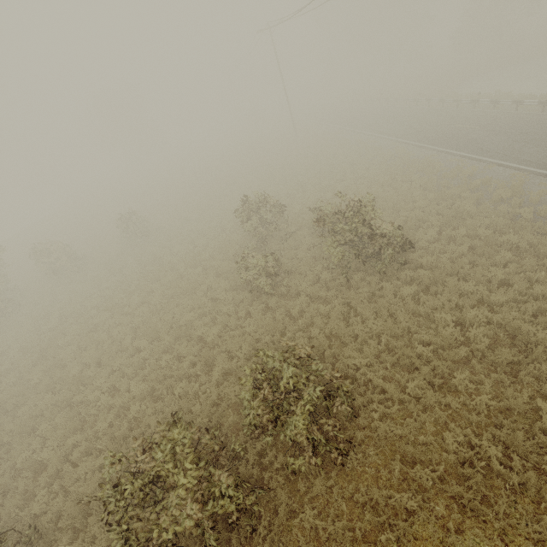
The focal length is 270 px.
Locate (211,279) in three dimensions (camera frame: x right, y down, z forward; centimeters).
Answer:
(-340, 35, 1499)

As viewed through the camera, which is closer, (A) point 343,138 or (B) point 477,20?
(A) point 343,138

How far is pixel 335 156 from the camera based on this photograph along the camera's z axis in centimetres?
2589

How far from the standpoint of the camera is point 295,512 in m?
6.58

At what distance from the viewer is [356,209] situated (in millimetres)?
10641

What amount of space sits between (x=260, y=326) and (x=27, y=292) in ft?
70.6

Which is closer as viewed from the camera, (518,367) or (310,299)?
(518,367)

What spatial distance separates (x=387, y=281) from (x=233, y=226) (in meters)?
12.0

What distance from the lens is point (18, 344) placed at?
1603 centimetres

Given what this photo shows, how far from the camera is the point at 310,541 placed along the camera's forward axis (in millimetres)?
6109

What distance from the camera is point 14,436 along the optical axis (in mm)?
10398

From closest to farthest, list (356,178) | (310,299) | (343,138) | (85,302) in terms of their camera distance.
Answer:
(310,299) < (85,302) < (356,178) < (343,138)

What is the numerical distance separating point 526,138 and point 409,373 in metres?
18.3

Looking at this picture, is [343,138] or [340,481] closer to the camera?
[340,481]

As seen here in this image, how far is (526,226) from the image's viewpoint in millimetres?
10914

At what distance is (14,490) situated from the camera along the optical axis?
30.0ft

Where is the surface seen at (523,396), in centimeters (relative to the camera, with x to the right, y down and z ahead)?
(615, 302, 673)

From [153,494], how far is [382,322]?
27.8ft

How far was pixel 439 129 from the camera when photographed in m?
22.6

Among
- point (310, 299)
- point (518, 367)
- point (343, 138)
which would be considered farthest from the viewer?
point (343, 138)
